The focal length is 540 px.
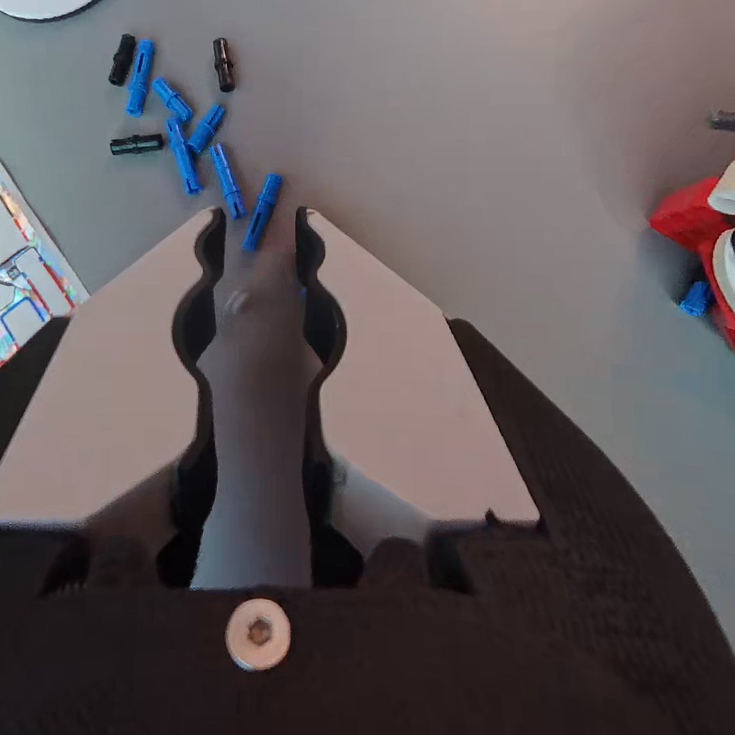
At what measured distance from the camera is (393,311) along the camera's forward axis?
0.100 m

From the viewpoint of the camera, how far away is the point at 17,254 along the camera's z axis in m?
0.148

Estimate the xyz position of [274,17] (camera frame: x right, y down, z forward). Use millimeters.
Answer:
(-29, -112, 152)

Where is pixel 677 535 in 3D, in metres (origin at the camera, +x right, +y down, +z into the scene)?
(0.074, 0.039, 0.166)

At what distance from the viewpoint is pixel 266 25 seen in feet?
0.497

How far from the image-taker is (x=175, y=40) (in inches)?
5.88

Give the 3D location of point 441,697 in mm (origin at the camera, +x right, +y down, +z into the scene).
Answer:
(5, 27, 55)

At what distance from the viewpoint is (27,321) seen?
0.150 metres

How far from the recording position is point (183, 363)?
83 millimetres

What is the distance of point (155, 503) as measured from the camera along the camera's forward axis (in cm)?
6.8

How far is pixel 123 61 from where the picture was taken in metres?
0.144

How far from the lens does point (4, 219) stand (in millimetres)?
147
